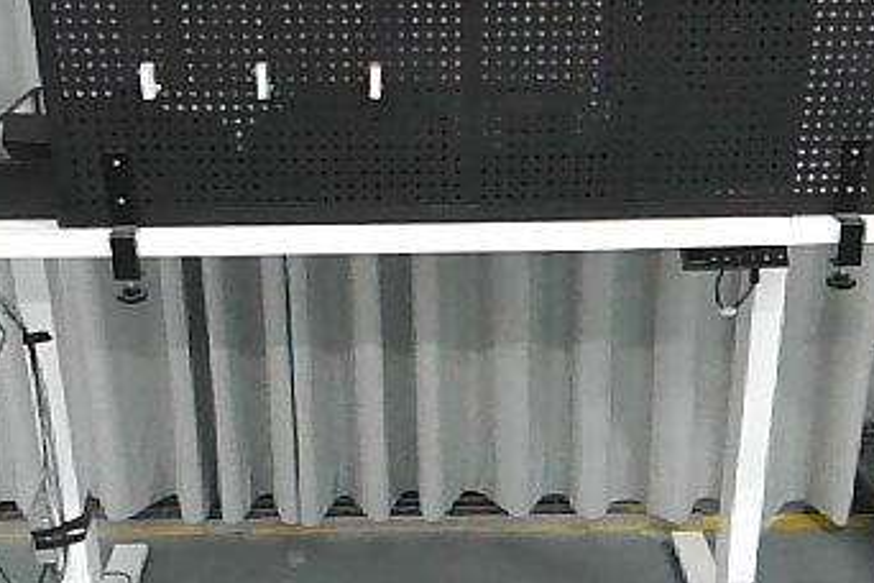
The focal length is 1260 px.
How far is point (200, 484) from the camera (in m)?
2.39
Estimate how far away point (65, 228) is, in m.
1.49
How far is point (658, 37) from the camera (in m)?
1.43
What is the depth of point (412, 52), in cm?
139.0
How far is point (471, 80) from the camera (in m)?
1.43
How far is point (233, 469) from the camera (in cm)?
236.6
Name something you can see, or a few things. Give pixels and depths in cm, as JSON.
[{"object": "black power cable", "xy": [65, 528], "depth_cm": 193.2}, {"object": "white standing desk", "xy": [732, 579], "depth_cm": 204.4}, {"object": "black perforated pegboard panel", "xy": [279, 14], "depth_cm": 137.1}]
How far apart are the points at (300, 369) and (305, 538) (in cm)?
35.6
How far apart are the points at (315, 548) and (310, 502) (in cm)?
11.3
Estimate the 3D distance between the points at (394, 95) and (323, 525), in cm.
114.8
